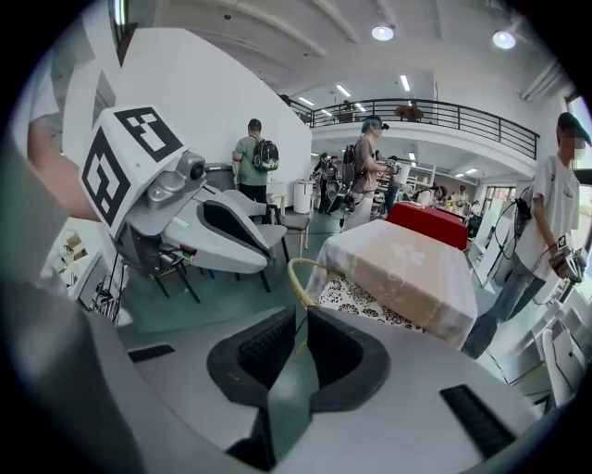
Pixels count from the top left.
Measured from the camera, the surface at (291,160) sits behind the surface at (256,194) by 94.0 cm.
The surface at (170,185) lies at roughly 8.5 cm from the camera.
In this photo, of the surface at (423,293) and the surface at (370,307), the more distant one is the surface at (370,307).
